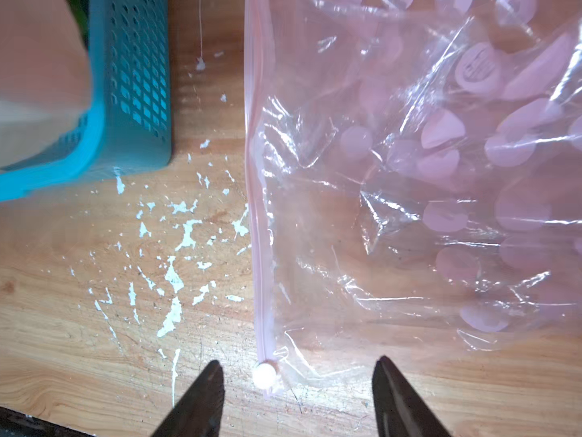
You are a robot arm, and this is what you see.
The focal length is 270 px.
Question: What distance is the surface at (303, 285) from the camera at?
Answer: 226 millimeters

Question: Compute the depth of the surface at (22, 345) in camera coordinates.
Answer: 299 millimeters

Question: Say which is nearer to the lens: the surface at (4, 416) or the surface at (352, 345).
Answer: The surface at (352, 345)

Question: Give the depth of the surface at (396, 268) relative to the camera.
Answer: 208 millimeters

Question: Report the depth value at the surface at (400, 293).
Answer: 205 millimeters

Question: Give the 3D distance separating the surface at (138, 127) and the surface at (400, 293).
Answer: 235 millimeters

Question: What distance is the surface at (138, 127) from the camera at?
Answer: 213 millimeters

